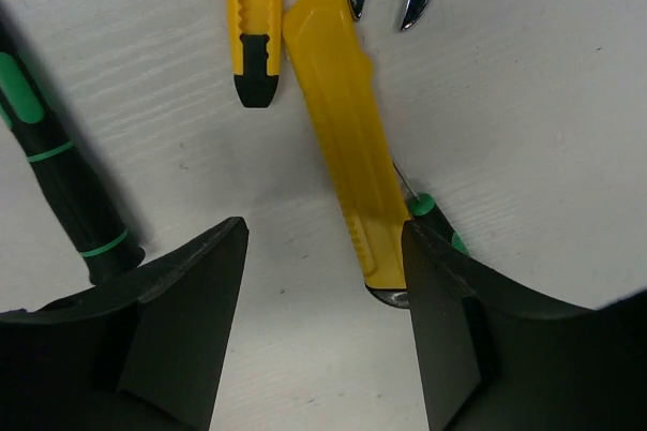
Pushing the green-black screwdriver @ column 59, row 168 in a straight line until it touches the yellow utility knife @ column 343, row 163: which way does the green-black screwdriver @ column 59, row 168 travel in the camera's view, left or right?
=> Right.
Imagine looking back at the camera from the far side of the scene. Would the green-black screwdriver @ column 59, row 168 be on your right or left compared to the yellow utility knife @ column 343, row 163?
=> Right.
